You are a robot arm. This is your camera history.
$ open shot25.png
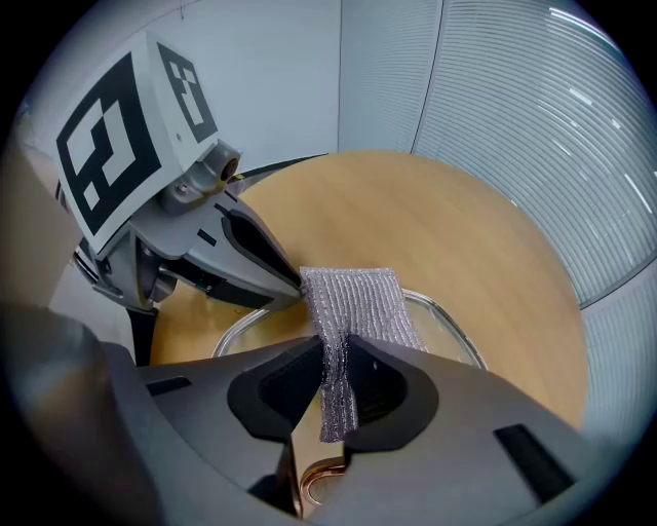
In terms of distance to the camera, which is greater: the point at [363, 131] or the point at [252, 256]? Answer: the point at [363, 131]
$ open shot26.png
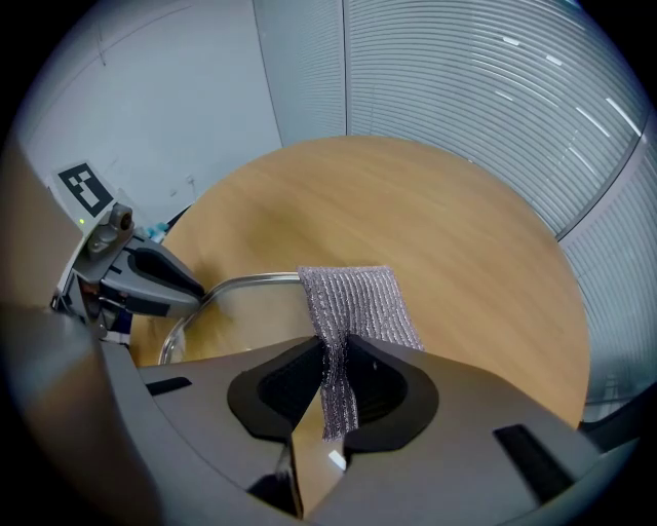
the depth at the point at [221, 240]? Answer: about 0.208 m
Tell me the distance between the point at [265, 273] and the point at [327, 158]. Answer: about 0.296 m
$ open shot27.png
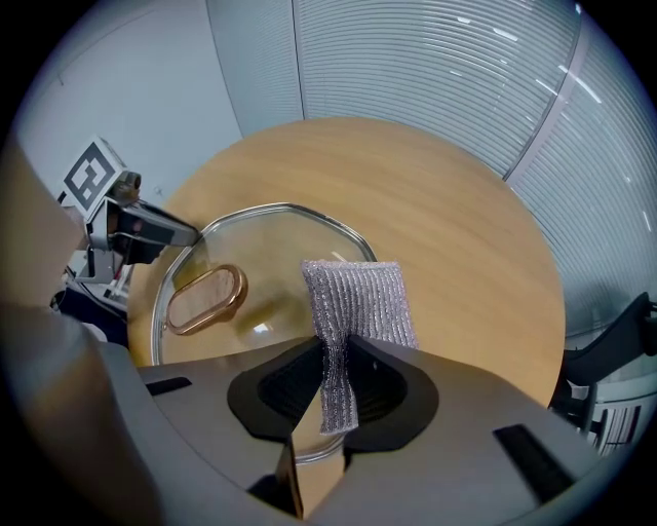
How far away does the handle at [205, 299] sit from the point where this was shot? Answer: about 0.080 m
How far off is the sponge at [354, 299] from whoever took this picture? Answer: about 0.106 m
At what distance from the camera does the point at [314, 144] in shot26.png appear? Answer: about 0.378 m
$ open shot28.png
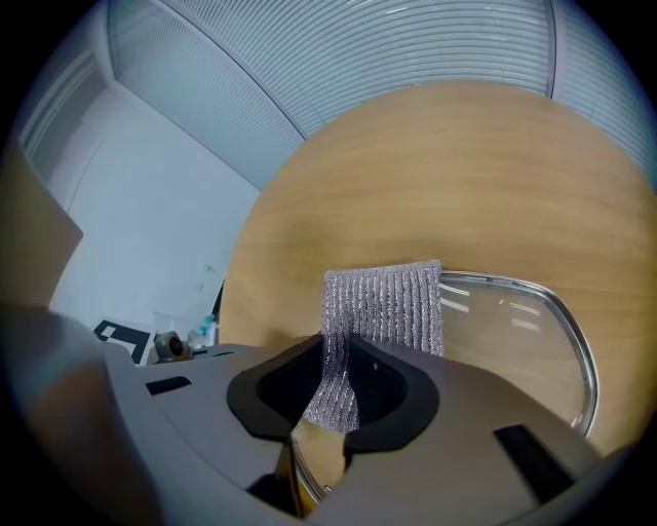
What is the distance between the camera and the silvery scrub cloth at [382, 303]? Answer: about 0.107 m
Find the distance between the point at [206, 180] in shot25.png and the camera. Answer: about 0.065 m
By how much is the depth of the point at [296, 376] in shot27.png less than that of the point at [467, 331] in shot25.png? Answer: 0.069 m
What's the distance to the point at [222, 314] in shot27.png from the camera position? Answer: about 0.079 m
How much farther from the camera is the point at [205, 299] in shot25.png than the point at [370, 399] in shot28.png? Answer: 0.086 m
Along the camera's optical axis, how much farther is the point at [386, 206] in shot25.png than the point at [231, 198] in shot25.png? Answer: about 0.142 m
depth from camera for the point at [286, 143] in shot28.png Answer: about 0.776 m
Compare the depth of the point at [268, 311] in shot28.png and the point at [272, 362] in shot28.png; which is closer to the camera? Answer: the point at [272, 362] in shot28.png
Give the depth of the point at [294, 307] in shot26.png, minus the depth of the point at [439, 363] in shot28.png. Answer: 0.091 m
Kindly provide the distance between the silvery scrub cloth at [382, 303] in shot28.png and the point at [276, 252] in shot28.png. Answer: about 0.201 m
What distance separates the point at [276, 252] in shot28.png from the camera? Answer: about 0.252 m
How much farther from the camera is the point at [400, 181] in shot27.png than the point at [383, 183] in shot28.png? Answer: 0.050 m
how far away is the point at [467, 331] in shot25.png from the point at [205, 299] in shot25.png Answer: about 0.321 m
